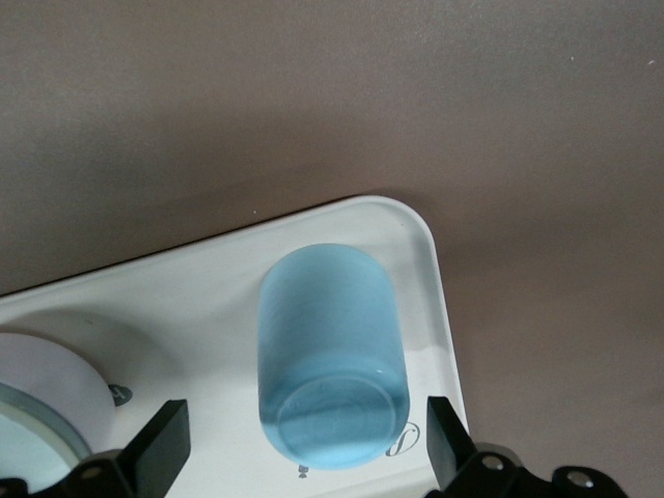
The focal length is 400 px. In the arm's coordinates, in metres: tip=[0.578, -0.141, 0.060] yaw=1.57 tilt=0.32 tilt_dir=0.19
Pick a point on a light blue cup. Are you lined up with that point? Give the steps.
Light blue cup: pixel (333, 386)
Where the gripper would land: (310, 405)
Error right in the image ≈ 0.009 m
Error up in the image ≈ 0.024 m
Image right, in the arm's axes = (cos(yaw), sin(yaw)) = (cos(1.57), sin(1.57)) = (0.001, 1.000)
Image up, in the arm's axes = (-sin(yaw), cos(yaw)) = (-1.000, 0.001)
Move = error right × image right + error up × image up = 0.009 × (0.001, 1.000) + 0.024 × (-1.000, 0.001) = (-0.024, 0.009) m
New position = tip + move = (0.578, -0.141) + (-0.024, 0.009) = (0.554, -0.132) m
Length of the move = √((-0.024)² + 0.009²) = 0.026 m
Lined up (within 0.02 m)? 0.026 ≥ 0.02, so no
